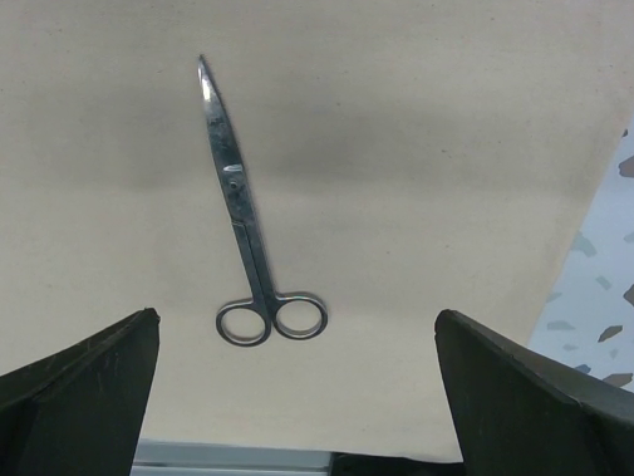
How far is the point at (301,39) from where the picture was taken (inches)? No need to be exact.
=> Around 7 inches
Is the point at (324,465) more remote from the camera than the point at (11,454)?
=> Yes
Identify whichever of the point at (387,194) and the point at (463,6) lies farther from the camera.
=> The point at (387,194)
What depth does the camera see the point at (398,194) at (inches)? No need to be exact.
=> Around 8 inches
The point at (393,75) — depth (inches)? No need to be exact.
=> Around 7 inches
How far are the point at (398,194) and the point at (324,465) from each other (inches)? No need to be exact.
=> Around 8 inches
